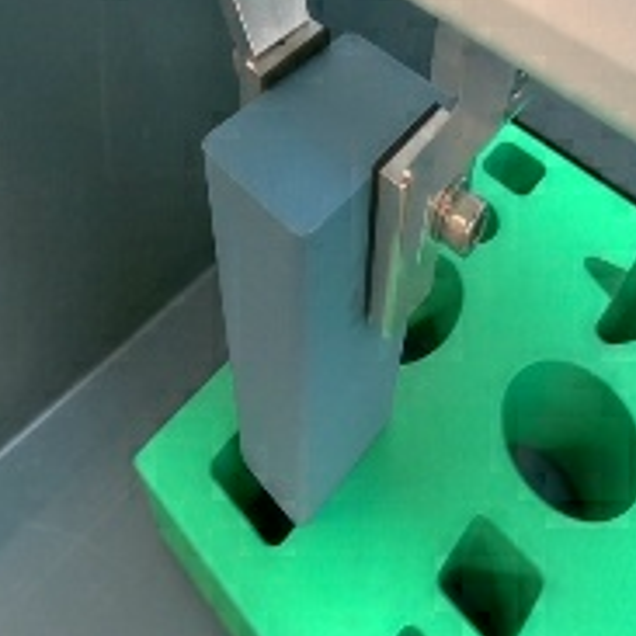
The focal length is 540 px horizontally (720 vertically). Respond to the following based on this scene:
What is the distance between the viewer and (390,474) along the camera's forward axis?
7.41 inches

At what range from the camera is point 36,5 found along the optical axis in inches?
7.96

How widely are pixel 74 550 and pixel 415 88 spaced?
19.2cm

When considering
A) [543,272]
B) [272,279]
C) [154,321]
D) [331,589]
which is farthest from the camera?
[154,321]

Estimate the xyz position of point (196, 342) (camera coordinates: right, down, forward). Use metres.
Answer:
(-0.062, 0.009, 0.274)

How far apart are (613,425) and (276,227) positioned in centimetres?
17.0

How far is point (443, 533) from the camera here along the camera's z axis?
178mm

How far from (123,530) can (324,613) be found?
0.104 metres

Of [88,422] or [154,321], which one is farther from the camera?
[154,321]

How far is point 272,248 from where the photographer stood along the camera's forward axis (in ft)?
0.367

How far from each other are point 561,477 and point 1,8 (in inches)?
10.51

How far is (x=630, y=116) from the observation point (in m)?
0.070

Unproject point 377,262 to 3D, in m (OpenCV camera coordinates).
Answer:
(0.013, -0.009, 0.124)

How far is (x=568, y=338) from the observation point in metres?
0.221

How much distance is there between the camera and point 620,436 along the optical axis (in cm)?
21.0

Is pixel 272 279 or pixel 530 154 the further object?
pixel 530 154

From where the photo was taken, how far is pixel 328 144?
11.5 cm

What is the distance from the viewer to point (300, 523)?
0.582 feet

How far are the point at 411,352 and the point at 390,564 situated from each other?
4.43 inches

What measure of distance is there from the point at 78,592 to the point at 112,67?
163mm

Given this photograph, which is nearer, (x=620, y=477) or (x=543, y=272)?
(x=620, y=477)

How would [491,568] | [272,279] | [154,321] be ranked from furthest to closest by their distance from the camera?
[154,321] → [491,568] → [272,279]

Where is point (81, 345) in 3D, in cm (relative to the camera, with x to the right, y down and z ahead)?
(-11.2, 1.0, 25.5)
